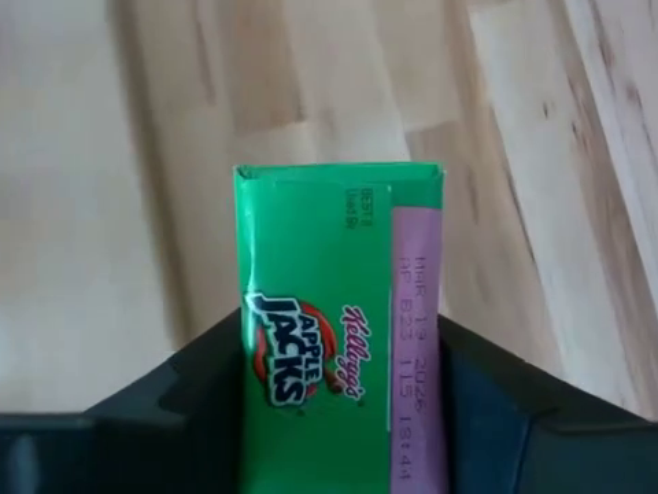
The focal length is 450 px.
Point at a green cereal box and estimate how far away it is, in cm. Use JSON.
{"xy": [339, 221], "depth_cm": 7.5}
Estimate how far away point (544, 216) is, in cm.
20.3
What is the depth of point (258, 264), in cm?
7.6
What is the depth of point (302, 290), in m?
0.076
